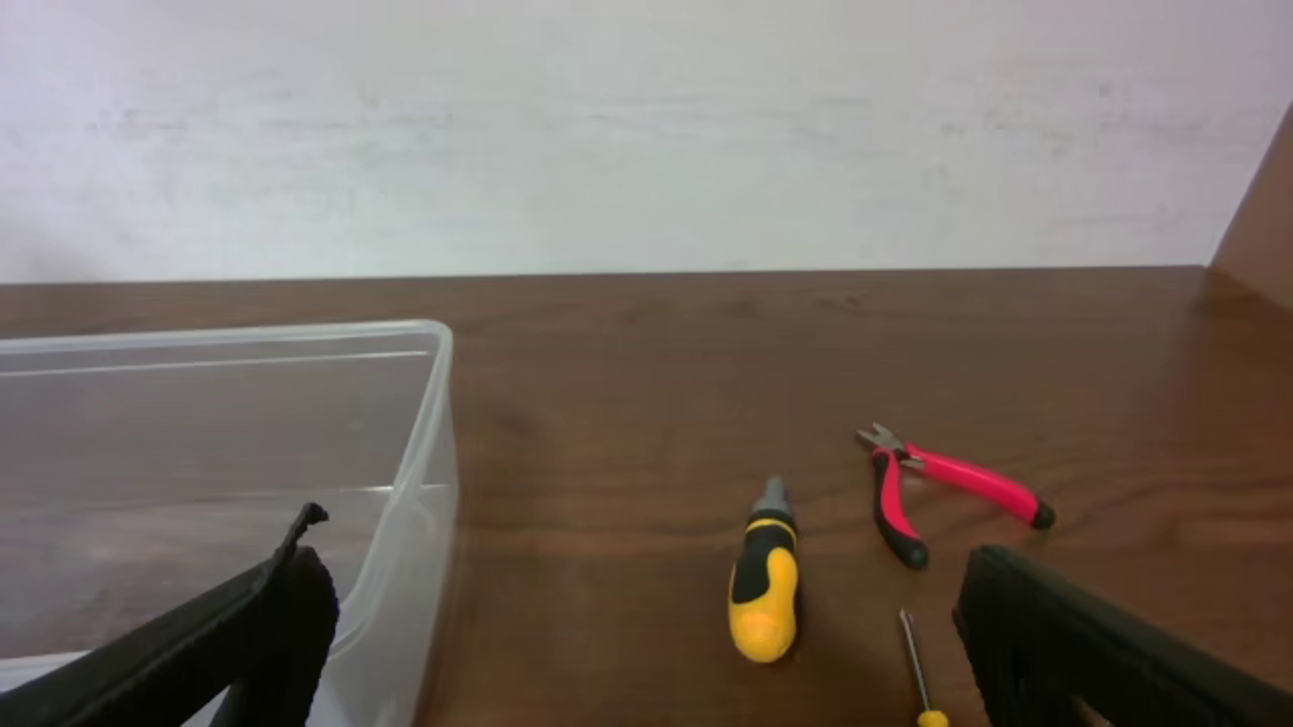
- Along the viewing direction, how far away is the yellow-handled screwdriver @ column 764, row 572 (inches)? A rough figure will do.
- Depth: 11in.
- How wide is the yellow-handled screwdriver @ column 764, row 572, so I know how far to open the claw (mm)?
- Somewhere near 26mm.
